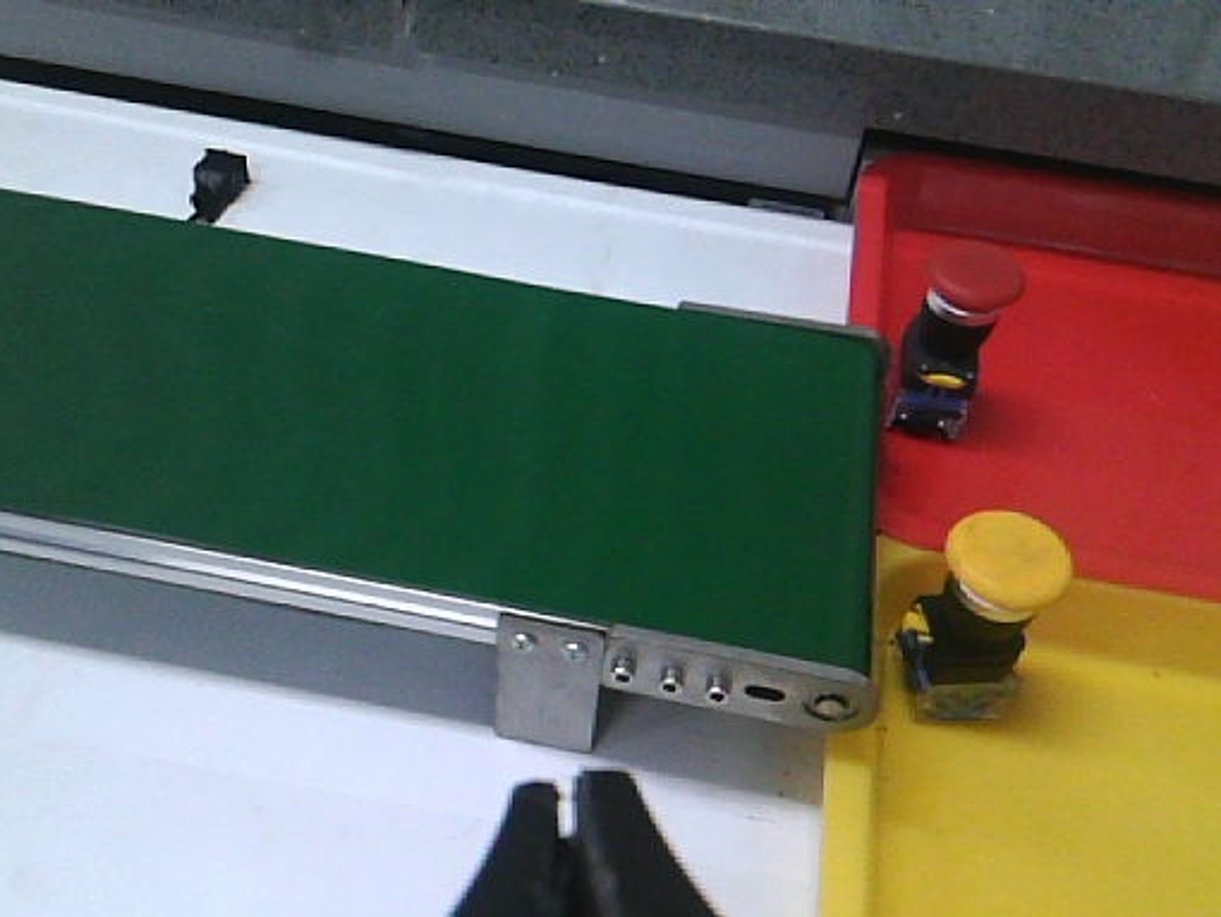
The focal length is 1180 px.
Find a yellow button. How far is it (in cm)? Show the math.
Position in the image: (1011, 563)
Edge pixels: (980, 513), (1040, 608)
Apparent size = √((1040 − 980)² + (608 − 513)²) = 112 px
Actual size ≈ 3.5 cm
Depth = focal length × actual size ÷ apparent size = 1180 × 3.5 ÷ 112 = 36.9 cm
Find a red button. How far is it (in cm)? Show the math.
Position in the image: (973, 276)
Edge pixels: (932, 277), (1023, 277)
Apparent size = 1023 − 932 = 91 px
Actual size ≈ 3.4 cm
Depth = focal length × actual size ÷ apparent size = 1180 × 3.4 ÷ 91 = 44.1 cm
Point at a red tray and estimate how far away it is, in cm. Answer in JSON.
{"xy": [1155, 413], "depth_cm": 51.5}
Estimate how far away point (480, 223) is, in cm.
58.0
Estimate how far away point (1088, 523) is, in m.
0.471
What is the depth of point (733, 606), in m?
0.355
